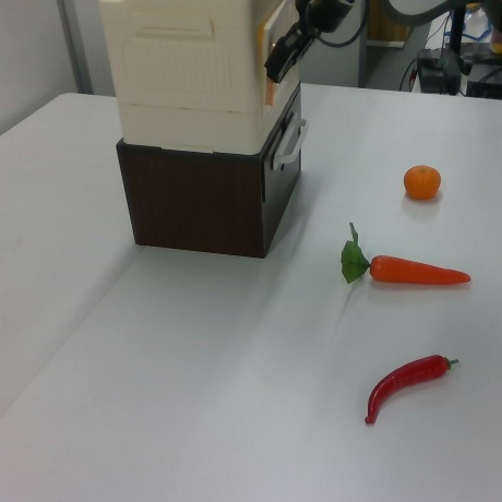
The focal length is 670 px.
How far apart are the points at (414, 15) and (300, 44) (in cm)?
22.1
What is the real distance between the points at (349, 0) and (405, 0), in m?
0.13
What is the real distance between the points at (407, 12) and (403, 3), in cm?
1.3
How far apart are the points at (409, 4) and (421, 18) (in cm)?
2.6
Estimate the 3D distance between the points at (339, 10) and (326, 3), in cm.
2.2
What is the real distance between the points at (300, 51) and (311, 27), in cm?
4.5
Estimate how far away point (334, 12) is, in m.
0.96
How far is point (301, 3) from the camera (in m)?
0.97
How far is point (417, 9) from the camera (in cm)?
82.6
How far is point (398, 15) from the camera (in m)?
0.84
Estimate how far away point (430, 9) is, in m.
0.83
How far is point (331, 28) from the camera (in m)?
0.99
